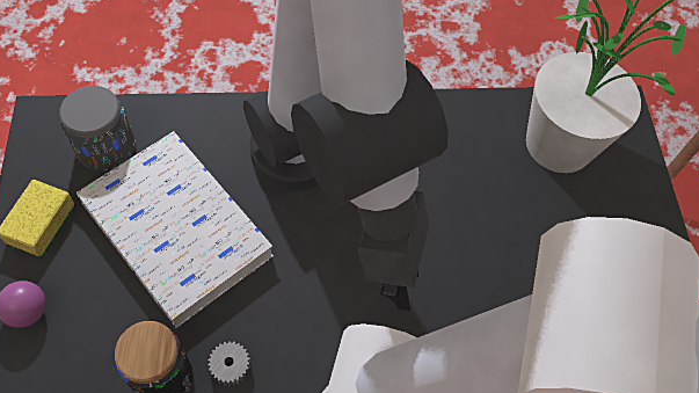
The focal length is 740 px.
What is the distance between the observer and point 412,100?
0.613 meters

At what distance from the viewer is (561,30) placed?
2135mm

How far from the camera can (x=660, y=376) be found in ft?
1.284

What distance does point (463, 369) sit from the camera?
52.8cm

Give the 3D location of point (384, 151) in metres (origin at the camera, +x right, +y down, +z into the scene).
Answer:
(0.029, -0.038, 0.609)

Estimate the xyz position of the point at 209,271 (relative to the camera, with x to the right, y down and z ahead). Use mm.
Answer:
(-178, 95, 940)

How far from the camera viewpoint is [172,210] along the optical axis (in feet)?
3.206

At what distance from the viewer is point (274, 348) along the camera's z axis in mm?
935

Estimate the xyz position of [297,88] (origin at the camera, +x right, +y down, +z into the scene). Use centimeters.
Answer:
(-5.9, -12.2, 82.4)

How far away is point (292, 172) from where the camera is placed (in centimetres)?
101.3

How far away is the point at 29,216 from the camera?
0.956 m

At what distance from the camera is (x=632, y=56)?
82.82 inches

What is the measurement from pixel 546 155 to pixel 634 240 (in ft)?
2.087
